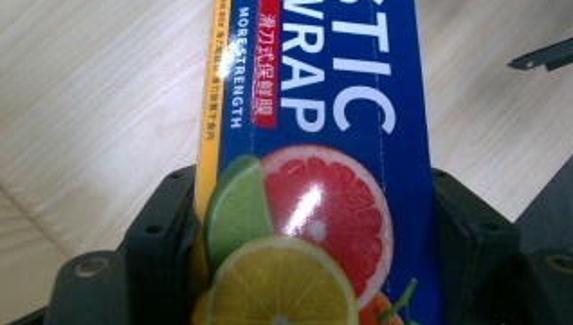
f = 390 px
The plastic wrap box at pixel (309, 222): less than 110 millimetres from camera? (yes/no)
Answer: Yes.
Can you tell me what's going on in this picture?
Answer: A blue box of plastic wrap with citrus fruit printed on it sits between the dark jaws of a gripper, above a pale wood-grain surface.
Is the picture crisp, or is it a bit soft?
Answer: It looks a bit soft and grainy, though the large lettering is still readable.
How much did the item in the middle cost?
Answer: I can't tell its price from the photo.
